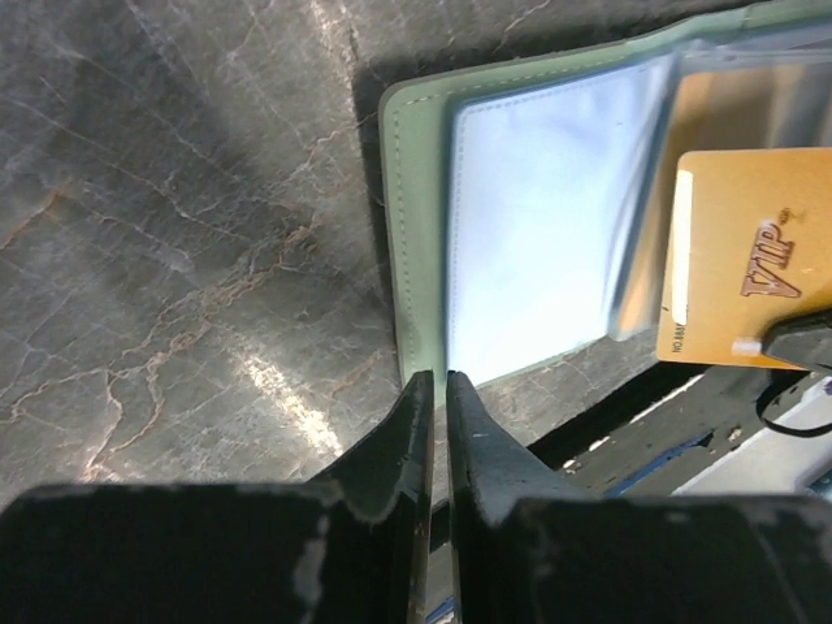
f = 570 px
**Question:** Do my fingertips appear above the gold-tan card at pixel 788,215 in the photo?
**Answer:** no

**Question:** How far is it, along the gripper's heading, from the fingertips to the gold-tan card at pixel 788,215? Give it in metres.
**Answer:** 0.030

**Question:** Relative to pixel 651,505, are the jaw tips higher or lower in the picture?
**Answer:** higher

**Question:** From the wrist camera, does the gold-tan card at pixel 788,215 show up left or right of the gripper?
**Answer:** right

